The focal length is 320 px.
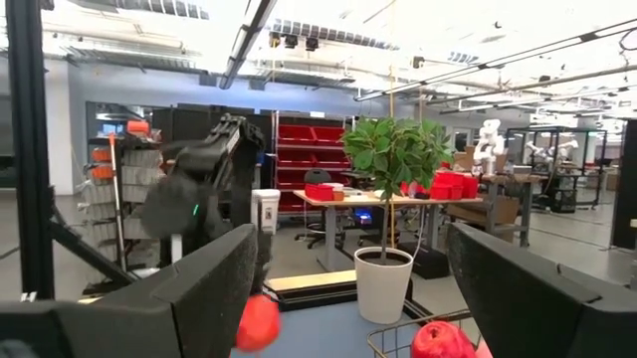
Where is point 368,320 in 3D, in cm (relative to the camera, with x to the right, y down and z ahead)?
(10.7, 30.5, 69.7)

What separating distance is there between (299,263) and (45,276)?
2.703m

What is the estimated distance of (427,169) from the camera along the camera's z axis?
0.672 metres

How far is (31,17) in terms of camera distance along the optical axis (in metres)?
0.524

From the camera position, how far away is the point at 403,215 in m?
4.620

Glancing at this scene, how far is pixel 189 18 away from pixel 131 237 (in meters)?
2.378

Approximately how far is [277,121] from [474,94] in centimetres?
325.4

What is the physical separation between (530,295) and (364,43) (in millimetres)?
4601

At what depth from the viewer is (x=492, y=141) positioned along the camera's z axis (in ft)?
10.428

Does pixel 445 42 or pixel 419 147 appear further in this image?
pixel 445 42

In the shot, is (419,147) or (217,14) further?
(217,14)

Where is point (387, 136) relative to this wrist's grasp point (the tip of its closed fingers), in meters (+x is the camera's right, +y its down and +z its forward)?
(0.126, -0.107, 0.539)

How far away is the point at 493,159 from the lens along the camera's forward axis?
3193mm

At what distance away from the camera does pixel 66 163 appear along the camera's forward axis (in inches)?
176.89

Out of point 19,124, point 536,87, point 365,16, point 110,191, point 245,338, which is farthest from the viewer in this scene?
point 536,87

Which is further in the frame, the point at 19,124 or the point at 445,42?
the point at 445,42

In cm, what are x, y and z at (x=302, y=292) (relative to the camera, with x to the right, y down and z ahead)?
(-4.3, 27.5, 78.6)

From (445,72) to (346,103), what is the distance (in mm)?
1613

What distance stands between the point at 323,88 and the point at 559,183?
4.245 meters

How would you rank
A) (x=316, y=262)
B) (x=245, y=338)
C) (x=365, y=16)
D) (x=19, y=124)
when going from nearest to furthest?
(x=245, y=338), (x=19, y=124), (x=316, y=262), (x=365, y=16)

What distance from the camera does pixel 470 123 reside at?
541.0cm

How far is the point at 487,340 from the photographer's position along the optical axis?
85mm

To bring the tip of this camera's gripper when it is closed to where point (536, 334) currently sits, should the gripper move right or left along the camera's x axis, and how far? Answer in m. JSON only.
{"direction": "right", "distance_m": 0.035}

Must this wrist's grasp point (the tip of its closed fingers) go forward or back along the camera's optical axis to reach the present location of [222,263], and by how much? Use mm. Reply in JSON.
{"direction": "back", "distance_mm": 32}

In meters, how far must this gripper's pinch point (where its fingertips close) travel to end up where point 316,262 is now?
3.177

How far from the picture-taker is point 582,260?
3.399m

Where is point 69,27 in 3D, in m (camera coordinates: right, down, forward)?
(-3.009, -1.844, 3.825)
